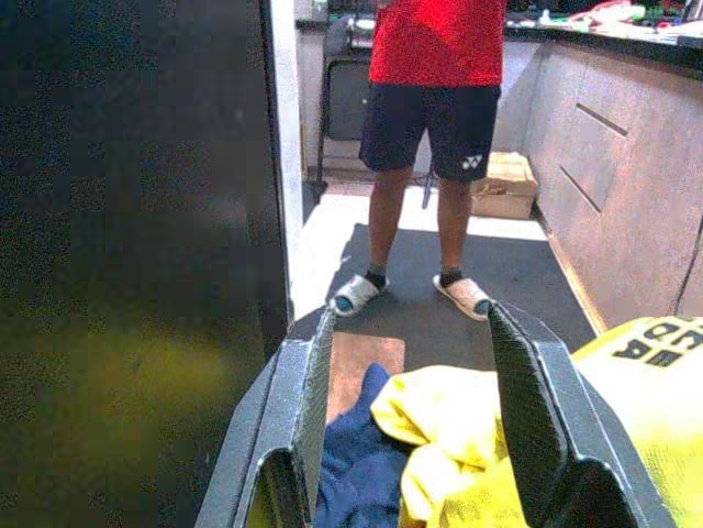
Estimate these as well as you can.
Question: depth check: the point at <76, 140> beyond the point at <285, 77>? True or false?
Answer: false

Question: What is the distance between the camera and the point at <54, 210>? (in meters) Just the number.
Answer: 0.135

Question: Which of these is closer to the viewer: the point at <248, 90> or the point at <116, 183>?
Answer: point at <116, 183>

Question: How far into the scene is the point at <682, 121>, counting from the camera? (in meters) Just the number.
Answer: 1.025

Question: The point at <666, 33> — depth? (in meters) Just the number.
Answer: 1.168

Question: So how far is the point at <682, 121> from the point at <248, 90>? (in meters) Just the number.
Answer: 1.109

